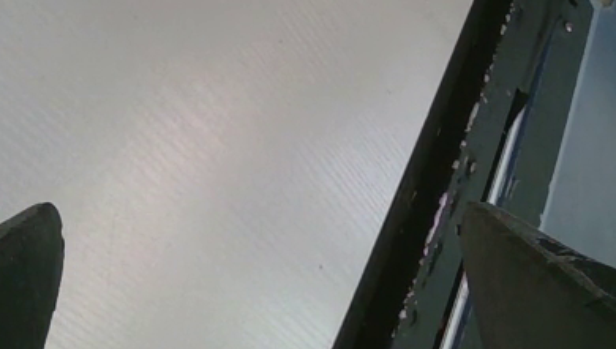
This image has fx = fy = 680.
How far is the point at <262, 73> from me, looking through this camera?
Estimated at 33.6 cm.
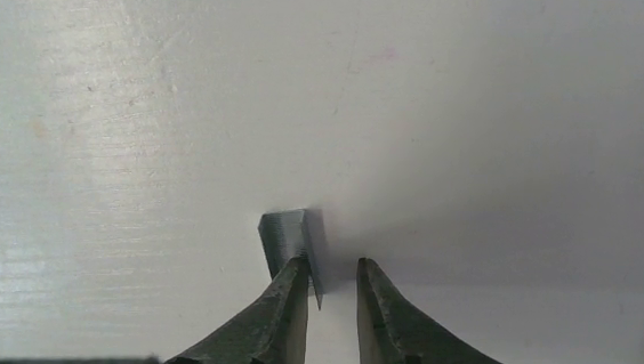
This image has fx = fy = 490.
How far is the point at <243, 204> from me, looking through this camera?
Estimated at 14.3 cm.
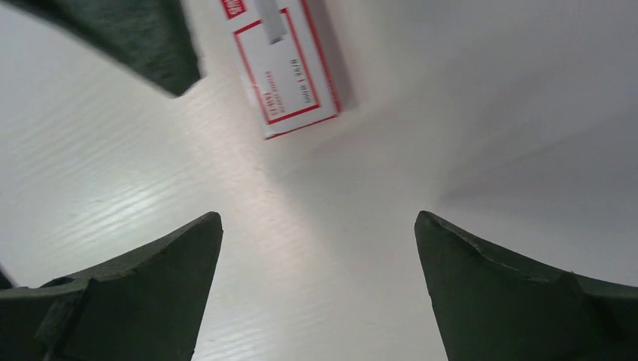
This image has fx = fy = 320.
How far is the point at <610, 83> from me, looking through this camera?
Estimated at 12.8 cm.
